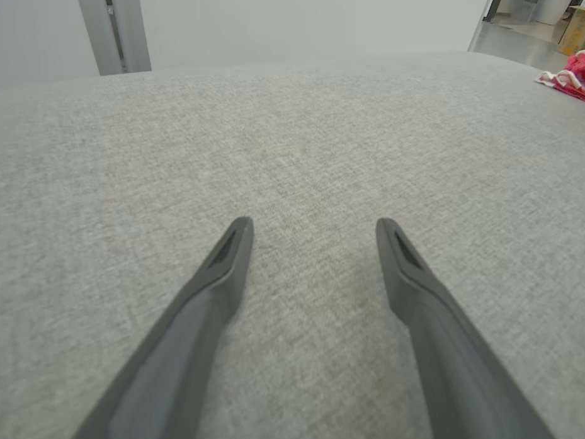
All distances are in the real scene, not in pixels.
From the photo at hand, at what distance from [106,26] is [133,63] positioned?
0.060 metres

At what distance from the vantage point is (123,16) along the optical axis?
1.441ft

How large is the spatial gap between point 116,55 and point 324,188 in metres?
0.455

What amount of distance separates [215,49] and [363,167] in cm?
44.5

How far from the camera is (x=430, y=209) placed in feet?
0.656

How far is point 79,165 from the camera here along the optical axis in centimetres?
19.2

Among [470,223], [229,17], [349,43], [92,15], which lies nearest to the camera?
[470,223]

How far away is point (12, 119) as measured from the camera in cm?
23.1

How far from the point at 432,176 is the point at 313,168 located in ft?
0.305

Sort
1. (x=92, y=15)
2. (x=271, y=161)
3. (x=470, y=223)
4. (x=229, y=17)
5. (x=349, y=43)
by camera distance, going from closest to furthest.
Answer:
1. (x=470, y=223)
2. (x=271, y=161)
3. (x=92, y=15)
4. (x=229, y=17)
5. (x=349, y=43)

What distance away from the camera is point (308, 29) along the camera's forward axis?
608mm

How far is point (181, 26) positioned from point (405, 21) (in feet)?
1.816

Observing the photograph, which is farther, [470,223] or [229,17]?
[229,17]

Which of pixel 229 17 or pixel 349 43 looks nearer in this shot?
pixel 229 17

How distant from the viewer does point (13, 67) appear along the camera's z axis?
406 mm

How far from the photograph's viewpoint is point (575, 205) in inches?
8.40

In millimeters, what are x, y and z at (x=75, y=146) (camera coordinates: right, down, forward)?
(-148, -50, 210)

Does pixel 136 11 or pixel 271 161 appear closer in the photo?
pixel 271 161

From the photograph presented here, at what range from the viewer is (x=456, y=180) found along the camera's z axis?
0.227 m

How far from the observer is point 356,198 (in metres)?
0.202

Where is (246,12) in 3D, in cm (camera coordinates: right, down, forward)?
(-8.0, -36.3, 52.4)

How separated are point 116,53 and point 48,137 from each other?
333mm

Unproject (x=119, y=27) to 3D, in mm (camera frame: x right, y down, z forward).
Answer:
(-257, -285, 446)
